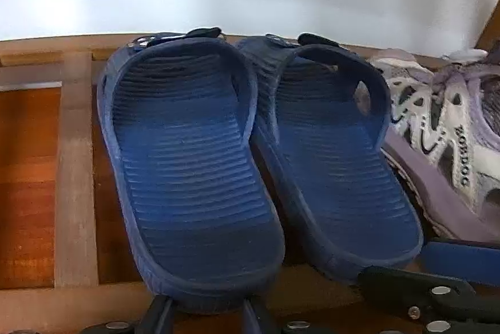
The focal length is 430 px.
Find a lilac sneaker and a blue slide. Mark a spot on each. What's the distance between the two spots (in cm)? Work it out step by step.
Lilac sneaker: at (460, 142), depth ≈ 21.0 cm
Blue slide: at (174, 98), depth ≈ 22.8 cm
Difference in the image plane ≈ 16.0 cm
Depth difference = 22.8 - 21.0 = 1.8 cm
Distance = sqrt(difference in the image plane^2 + depth difference^2) = sqrt(16.0^2 + 1.8^2) = 16.1 cm
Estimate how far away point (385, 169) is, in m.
0.228
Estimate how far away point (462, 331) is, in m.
0.106
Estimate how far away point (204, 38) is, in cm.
21.3
